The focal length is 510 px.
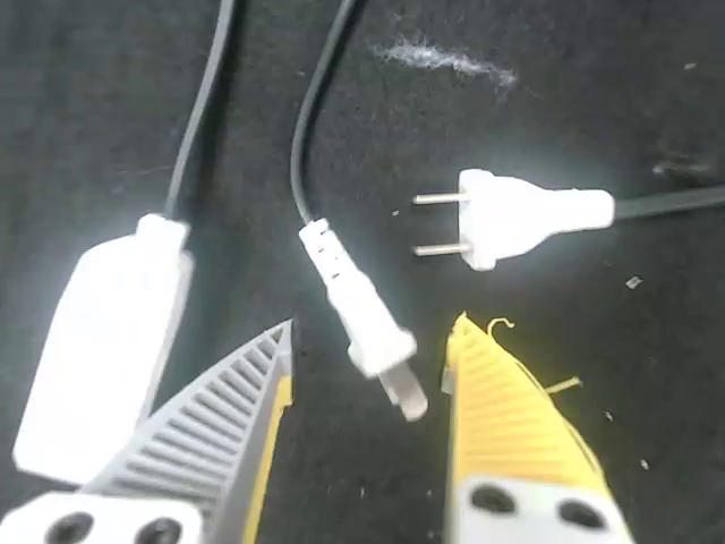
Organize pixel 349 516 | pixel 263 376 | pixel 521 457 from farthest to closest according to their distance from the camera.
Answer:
pixel 349 516
pixel 263 376
pixel 521 457

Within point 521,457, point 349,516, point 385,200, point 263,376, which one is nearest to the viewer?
point 521,457

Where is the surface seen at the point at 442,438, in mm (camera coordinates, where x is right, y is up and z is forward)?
(26, -48, 142)

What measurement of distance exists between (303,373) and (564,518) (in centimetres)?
7.5

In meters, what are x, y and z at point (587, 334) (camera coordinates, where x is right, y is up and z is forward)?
(0.064, -0.019, 0.139)

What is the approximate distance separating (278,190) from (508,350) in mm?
74

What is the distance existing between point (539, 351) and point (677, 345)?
0.130ft

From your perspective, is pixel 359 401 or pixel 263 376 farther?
pixel 359 401

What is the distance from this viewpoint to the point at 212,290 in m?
0.12

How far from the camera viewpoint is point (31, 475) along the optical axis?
5.22 inches

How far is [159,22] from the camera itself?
10.9 cm

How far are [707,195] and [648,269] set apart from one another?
0.074 feet

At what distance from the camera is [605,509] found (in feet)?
0.23

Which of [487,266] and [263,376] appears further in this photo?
[487,266]

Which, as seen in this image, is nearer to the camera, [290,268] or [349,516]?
[290,268]

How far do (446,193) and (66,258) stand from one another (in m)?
0.09

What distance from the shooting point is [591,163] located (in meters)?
0.13

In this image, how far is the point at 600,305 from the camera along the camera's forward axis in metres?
0.14

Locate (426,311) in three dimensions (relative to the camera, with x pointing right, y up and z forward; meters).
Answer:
(0.020, -0.012, 0.132)

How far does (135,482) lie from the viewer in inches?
3.07

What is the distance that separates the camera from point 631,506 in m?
0.16

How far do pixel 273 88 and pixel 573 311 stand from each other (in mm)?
94

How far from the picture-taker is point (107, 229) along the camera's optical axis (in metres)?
0.12
